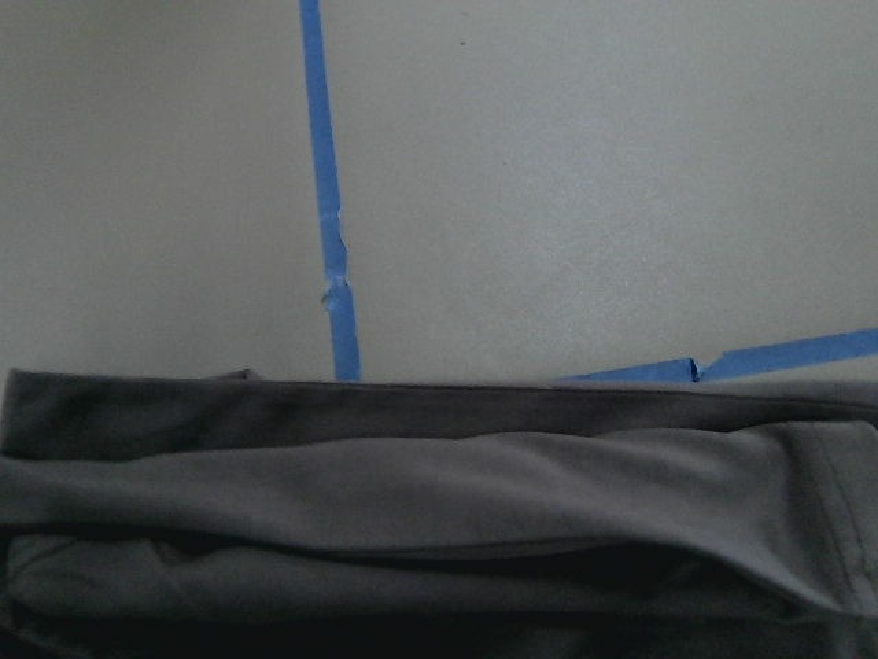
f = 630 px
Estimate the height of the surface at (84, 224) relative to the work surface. approximately 0 millimetres
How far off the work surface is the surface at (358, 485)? approximately 31 millimetres
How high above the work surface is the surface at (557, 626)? approximately 17 millimetres
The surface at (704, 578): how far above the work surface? approximately 15 millimetres
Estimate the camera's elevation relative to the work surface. approximately 233 millimetres
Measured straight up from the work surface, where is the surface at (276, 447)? approximately 27 millimetres
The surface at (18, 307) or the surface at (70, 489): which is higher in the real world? the surface at (70, 489)
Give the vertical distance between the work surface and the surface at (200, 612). approximately 34 millimetres
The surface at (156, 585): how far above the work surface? approximately 36 millimetres
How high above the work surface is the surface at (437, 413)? approximately 17 millimetres
